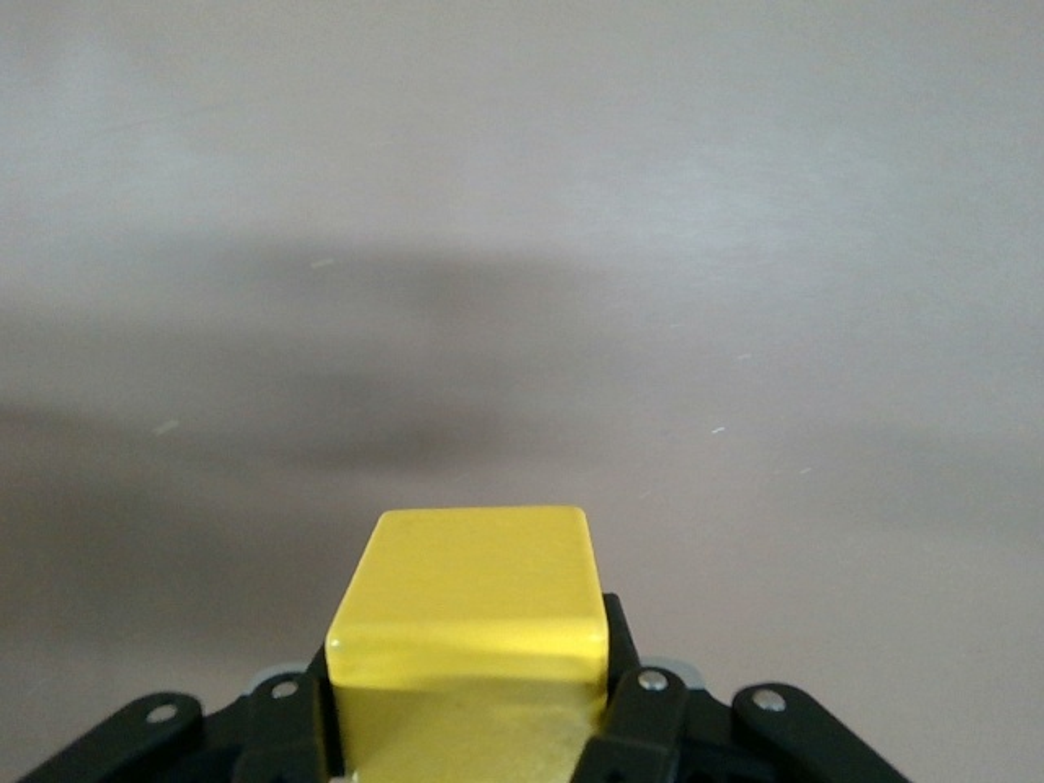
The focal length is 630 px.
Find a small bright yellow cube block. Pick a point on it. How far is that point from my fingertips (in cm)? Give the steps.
Where the fingertips would meet: at (484, 623), depth: about 16.4 cm
Small bright yellow cube block: at (468, 635), depth: about 11.8 cm
Forward = object depth - fingertip depth = 11.8 - 16.4 = -4.6 cm
Right of the fingertips: about 0.0 cm
Down from the fingertips: about -1.5 cm
Total distance = sqrt(forward^2 + right^2 + down^2) = sqrt((-4.6)^2 + 0.0^2 + (-1.5)^2) = 4.8 cm
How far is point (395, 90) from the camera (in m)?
0.347
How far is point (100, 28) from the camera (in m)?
0.353
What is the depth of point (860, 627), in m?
0.394
